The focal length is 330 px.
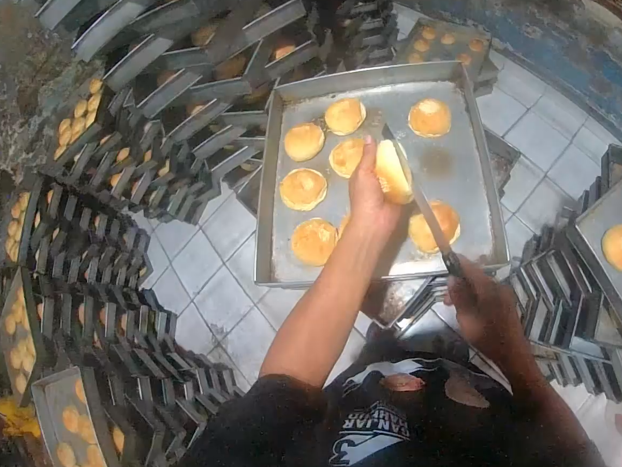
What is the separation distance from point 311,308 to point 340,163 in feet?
1.09

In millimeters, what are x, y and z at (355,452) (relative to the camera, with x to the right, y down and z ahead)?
(26, 164, 206)

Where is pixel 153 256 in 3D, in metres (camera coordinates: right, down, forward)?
(-1.026, 0.136, 1.958)

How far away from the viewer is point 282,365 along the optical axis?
0.39 meters

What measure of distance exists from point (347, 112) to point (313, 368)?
1.669 feet

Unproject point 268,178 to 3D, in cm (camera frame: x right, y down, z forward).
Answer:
(-9.0, -11.4, 68.1)

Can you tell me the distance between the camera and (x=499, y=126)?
1.52 meters

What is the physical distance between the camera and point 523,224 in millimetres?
1302

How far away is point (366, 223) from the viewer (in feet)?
1.44

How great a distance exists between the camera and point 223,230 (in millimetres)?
1840

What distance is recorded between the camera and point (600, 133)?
3.915ft

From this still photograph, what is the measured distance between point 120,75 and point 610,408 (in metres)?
2.08

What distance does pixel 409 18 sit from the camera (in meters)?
1.81

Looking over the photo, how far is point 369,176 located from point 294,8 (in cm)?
49.4

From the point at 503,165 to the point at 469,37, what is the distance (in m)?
1.36

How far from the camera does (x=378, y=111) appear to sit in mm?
687

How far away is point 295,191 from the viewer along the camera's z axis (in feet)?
2.15

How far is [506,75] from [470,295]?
5.706 feet
